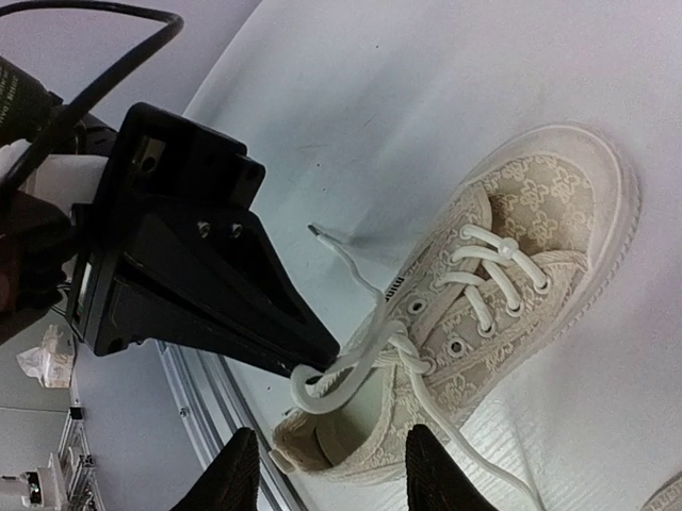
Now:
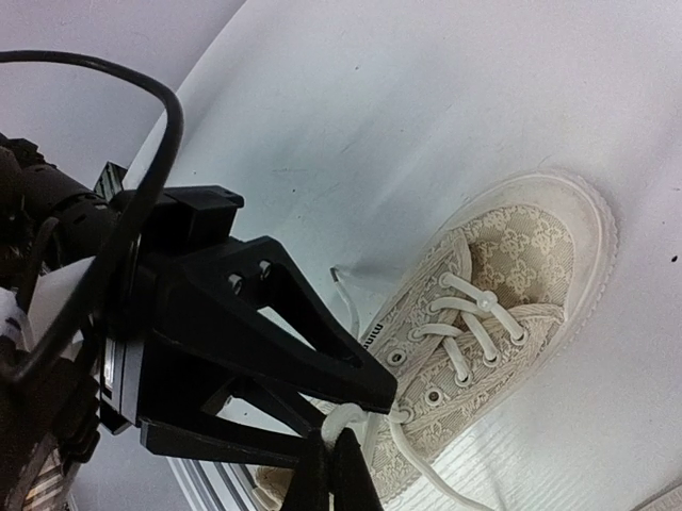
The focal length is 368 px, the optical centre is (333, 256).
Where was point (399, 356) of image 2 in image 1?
[419, 305]
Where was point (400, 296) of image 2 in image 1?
[421, 250]
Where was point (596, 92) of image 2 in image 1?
[610, 54]
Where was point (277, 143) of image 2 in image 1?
[301, 121]
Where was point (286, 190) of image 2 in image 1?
[310, 165]
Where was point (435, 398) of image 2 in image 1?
[457, 349]
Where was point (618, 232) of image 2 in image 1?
[640, 188]
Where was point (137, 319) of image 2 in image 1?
moved
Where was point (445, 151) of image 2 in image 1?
[465, 118]
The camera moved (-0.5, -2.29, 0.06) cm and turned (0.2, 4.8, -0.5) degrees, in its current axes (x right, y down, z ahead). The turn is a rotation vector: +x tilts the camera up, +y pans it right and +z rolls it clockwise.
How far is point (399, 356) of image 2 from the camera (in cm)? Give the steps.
Same point in image 1: (419, 305)
Lens distortion: small
With the camera's turn undone = (419, 305) rotated by (-0.2, -4.8, 0.5) degrees = (387, 306)
Shift in y = 306 - 356 = -50 px
Pixels from centre = 306 - 256 = 50 px
Depth = (focal length * move down - pixels from centre * move ahead) / shift = (368 * (-2.29) - 50 * 0.06) / (-50) = (-842.72 - 3) / (-50) = -845.72 / (-50) = 16.9 cm
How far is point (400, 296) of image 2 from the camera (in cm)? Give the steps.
Same point in image 1: (421, 250)
Lens distortion: small
With the camera's turn undone = (421, 250) rotated by (-0.2, -4.8, 0.5) degrees = (389, 252)
Shift in y = 252 - 296 = -44 px
Pixels from centre = 252 - 256 = -4 px
Depth = (focal length * move down - pixels from centre * move ahead) / shift = (368 * (-2.29) - (-4) * 0.06) / (-44) = (-842.72 - (-0.24)) / (-44) = -842.48 / (-44) = 19.1 cm
